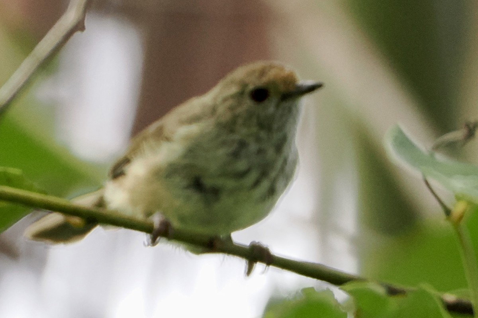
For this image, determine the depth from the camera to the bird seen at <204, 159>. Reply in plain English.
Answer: The depth is 8.5 in.
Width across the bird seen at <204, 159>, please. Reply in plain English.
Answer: About 1.4 in across.
